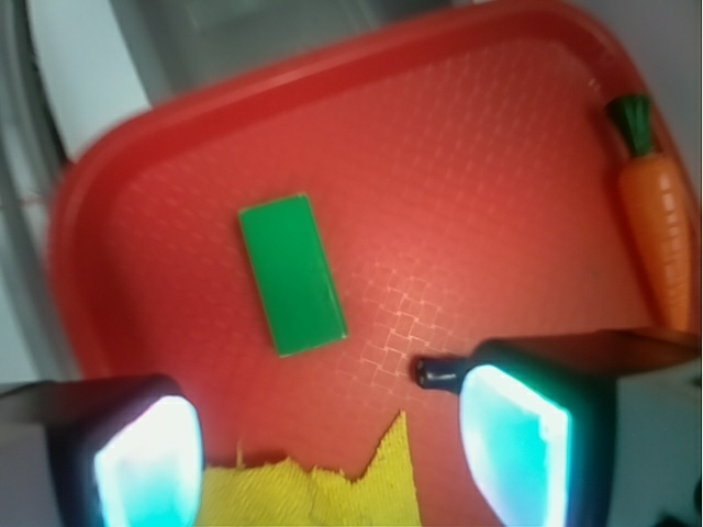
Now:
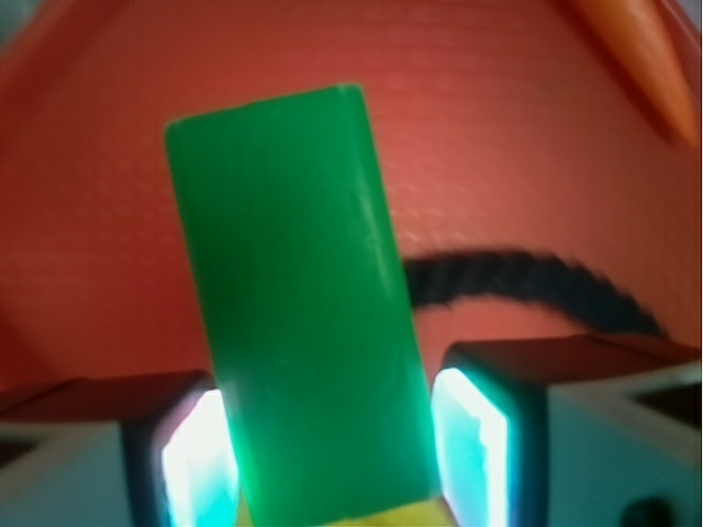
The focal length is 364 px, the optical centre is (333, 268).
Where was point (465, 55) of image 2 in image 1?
[568, 251]
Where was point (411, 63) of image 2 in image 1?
[533, 242]
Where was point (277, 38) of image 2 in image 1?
[453, 186]
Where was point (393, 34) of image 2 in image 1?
[529, 218]
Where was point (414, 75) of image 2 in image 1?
[533, 251]
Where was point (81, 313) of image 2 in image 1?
[217, 320]
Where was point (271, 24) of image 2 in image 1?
[453, 175]
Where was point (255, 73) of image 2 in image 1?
[430, 202]
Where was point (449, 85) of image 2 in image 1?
[552, 267]
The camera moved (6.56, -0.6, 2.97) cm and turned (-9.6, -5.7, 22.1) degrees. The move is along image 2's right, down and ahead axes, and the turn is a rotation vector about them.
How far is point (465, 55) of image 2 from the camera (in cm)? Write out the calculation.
In image 1: (568, 251)
Lens distortion: too large to triangulate
Depth by eye: about 11.9 cm
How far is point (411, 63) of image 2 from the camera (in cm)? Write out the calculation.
In image 1: (533, 242)
Lens distortion: small
Without the rotation = (533, 242) rotated by (9.6, 5.7, -22.1) degrees = (553, 87)
Shift in x = 553 - 411 = 142 px
Pixels from centre = 553 - 333 = 220 px
Depth = (focal length * move right - pixels from centre * move ahead) / shift = (364 * 6.56 - 220 * 2.97) / 142 = (2387.84 - 653.4) / 142 = 1734.44 / 142 = 12.2 cm
